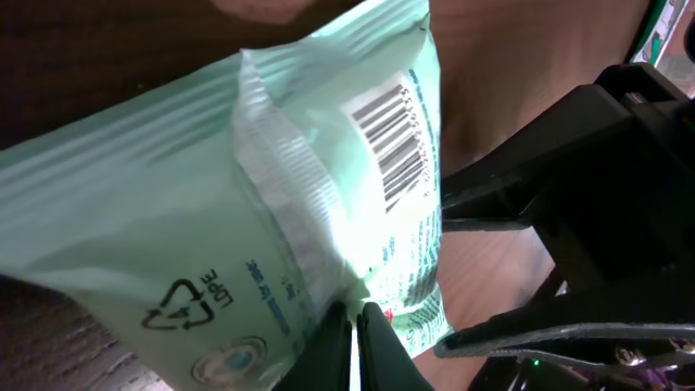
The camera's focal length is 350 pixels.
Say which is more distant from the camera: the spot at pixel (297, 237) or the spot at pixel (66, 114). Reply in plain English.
The spot at pixel (297, 237) is the farther one.
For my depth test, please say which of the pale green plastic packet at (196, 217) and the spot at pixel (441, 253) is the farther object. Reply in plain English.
The spot at pixel (441, 253), by depth.
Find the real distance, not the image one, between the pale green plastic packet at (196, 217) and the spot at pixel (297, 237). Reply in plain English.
2.3 cm
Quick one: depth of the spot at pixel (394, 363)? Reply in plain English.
That's 6.2 cm.
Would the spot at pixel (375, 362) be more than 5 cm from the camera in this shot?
yes
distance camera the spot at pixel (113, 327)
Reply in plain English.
The camera is 6.5 cm from the spot at pixel (113, 327).
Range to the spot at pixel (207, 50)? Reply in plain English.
Roughly 6.1 cm.
